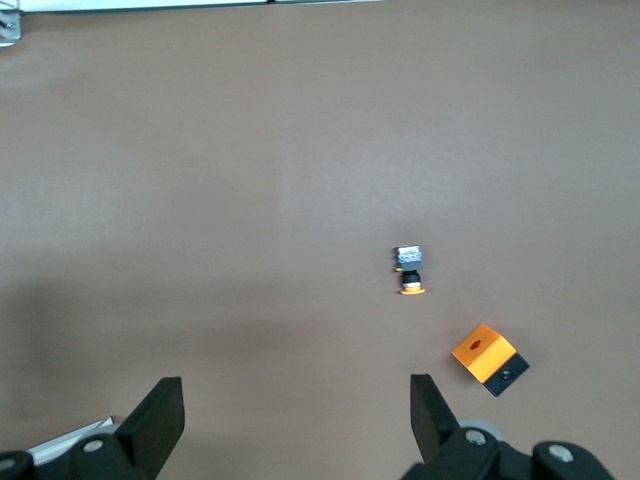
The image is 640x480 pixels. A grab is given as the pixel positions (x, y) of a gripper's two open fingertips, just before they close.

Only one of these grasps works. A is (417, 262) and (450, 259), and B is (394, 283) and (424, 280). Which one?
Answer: B

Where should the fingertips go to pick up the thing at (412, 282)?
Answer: [[390, 270], [424, 266]]

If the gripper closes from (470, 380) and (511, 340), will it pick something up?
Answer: Yes

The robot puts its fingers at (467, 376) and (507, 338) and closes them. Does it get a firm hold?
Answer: Yes

